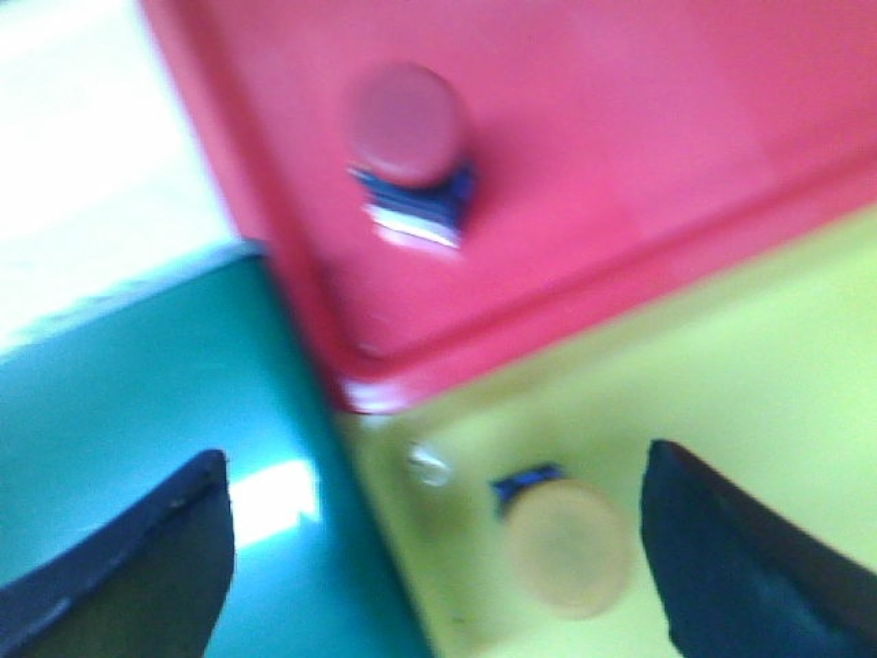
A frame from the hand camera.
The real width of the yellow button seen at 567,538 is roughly 35 millimeters.
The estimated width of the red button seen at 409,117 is 36 millimeters.
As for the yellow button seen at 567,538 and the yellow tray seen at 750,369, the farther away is the yellow tray.
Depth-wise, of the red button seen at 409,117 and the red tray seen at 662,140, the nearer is the red button.
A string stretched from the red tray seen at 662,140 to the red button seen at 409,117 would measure 130 millimeters.
